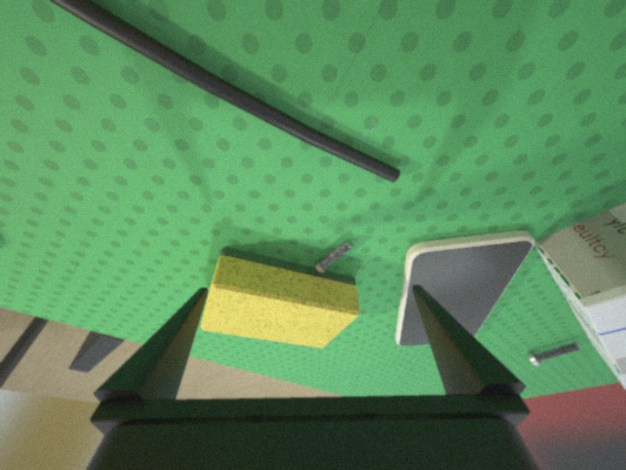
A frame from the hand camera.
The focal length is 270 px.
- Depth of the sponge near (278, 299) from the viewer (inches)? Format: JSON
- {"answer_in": 6.2}
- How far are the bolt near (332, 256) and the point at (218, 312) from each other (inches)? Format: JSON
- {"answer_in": 3.2}
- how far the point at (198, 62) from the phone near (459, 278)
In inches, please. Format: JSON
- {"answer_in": 7.5}
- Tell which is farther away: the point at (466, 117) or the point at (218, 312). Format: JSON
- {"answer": "point at (218, 312)"}
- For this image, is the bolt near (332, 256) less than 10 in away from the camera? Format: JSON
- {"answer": true}
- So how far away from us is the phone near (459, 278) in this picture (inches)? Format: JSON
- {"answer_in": 7.2}
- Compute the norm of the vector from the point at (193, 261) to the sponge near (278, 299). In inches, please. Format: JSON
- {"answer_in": 2.6}
